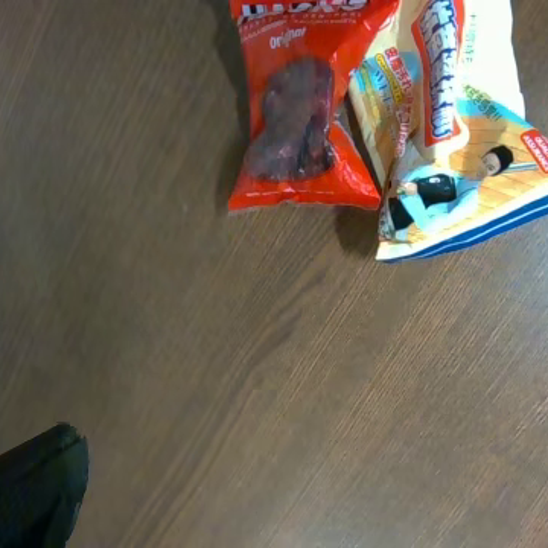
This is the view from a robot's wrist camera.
**Question:** Suppose the packet seen at 475,175 gets flicked horizontally so it leaves the picture as soon as possible. Does it go right or left?
(1) left
(2) right
**Answer:** (2) right

**Question:** When listing objects in order starting from the image's right edge, does the packet seen at 475,175 come before or after the gripper?
(1) after
(2) before
**Answer:** (2) before

